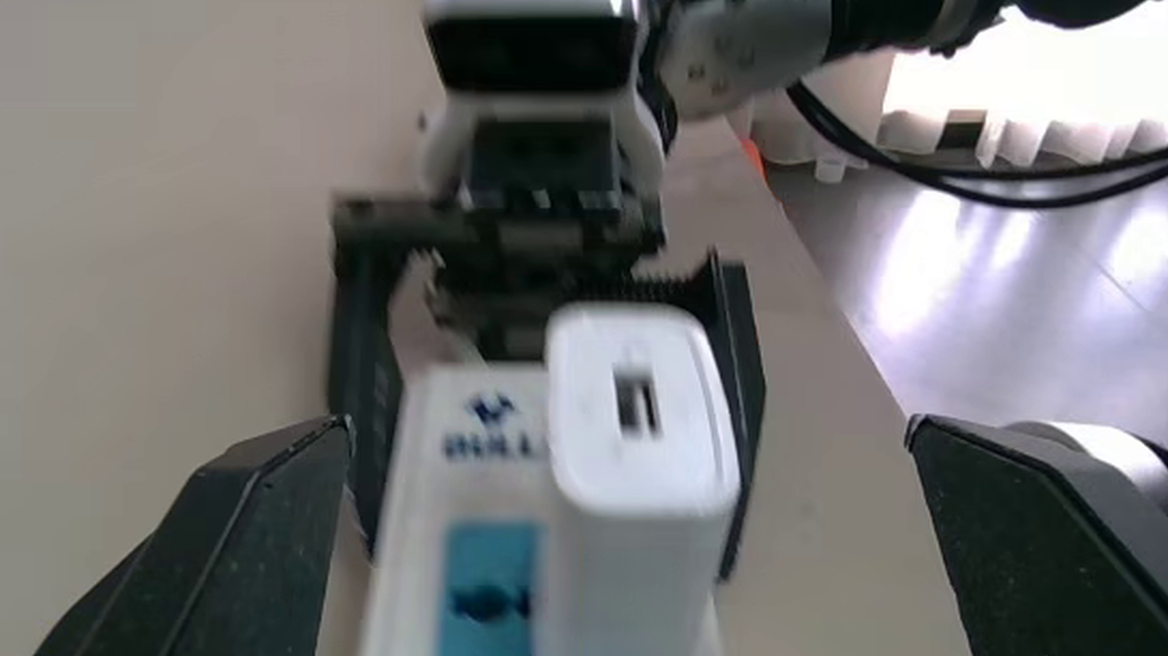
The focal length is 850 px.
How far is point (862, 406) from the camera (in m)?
0.244
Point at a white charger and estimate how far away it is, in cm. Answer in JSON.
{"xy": [641, 438], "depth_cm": 12.1}
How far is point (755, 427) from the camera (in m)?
0.179
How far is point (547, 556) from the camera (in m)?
0.128
